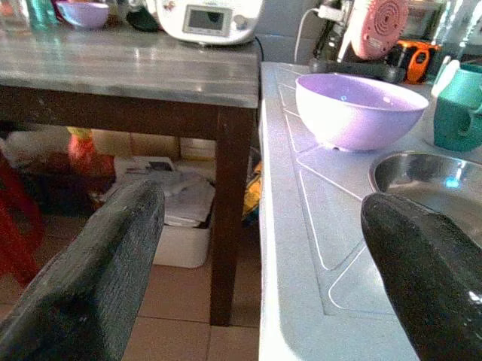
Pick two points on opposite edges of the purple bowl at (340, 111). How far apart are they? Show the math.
Actual size ≈ 12.1 cm
Edges: (296, 103), (413, 125)
Size in pixels = sqrt((413 - 296)^2 + (125 - 103)^2) = 119 px
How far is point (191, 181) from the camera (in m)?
1.011
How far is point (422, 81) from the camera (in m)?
0.694
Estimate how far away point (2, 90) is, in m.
0.495
